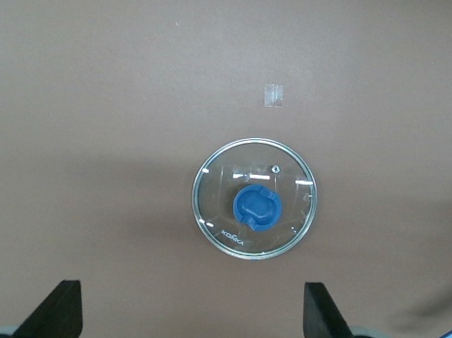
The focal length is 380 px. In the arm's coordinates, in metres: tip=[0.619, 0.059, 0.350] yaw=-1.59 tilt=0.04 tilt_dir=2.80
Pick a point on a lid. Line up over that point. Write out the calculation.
Lid: at (255, 188)
Where the gripper would land: (214, 159)
Offset right in the picture: about 0.053 m
Offset up in the picture: about -0.031 m
Picture right, in the arm's axes = (cos(yaw), sin(yaw)) = (cos(-1.59), sin(-1.59)) = (-0.019, -1.000)
Picture up, in the arm's axes = (-sin(yaw), cos(yaw)) = (1.000, -0.019)
Move = offset right * picture right + offset up * picture up = 0.053 * (-0.019, -1.000) + (-0.031) * (1.000, -0.019) = (-0.032, -0.052) m
Goal = tip + move = (0.619, 0.059) + (-0.032, -0.052) = (0.587, 0.007) m
Distance to move = sqrt((-0.032)^2 + (-0.052)^2) = 0.061 m
Already lined up (within 0.02 m)? 0.061 >= 0.02, so no
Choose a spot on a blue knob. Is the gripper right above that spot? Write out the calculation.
Blue knob: at (257, 208)
Where the gripper would land: (214, 159)
Offset right in the picture: about 0.054 m
Offset up in the picture: about -0.055 m
Picture right, in the arm's axes = (cos(yaw), sin(yaw)) = (cos(-1.59), sin(-1.59)) = (-0.019, -1.000)
Picture up, in the arm's axes = (-sin(yaw), cos(yaw)) = (1.000, -0.019)
Move = offset right * picture right + offset up * picture up = 0.054 * (-0.019, -1.000) + (-0.055) * (1.000, -0.019) = (-0.056, -0.053) m
Goal = tip + move = (0.619, 0.059) + (-0.056, -0.053) = (0.563, 0.006) m
Distance to move = sqrt((-0.056)^2 + (-0.053)^2) = 0.077 m
Lined up (within 0.02 m)? 0.077 >= 0.02, so no
